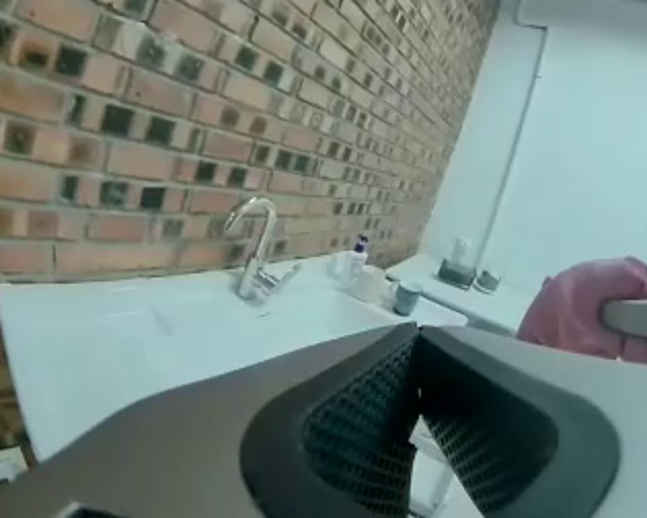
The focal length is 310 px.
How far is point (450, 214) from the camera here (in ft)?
5.804

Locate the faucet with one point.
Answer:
(255,247)

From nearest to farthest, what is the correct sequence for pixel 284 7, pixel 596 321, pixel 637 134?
pixel 596 321 < pixel 284 7 < pixel 637 134

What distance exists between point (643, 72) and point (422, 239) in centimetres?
177.9

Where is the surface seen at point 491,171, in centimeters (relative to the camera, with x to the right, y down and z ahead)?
(97.9, -48.5, 158.2)

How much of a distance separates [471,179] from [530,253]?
57.6 centimetres

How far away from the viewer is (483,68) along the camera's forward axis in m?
1.481

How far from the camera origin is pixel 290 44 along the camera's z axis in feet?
1.925

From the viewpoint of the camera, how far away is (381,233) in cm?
140.5

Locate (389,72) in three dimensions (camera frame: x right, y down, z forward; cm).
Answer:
(19.2, -60.9, 88.2)

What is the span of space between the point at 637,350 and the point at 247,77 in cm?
72.7

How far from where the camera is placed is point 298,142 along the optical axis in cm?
76.8

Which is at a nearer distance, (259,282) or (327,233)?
(259,282)

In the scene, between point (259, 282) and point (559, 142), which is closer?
point (259, 282)

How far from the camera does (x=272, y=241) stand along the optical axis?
0.883 metres

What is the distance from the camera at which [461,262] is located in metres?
1.582

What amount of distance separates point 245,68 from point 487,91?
5.304 ft

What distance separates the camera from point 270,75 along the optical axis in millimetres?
603
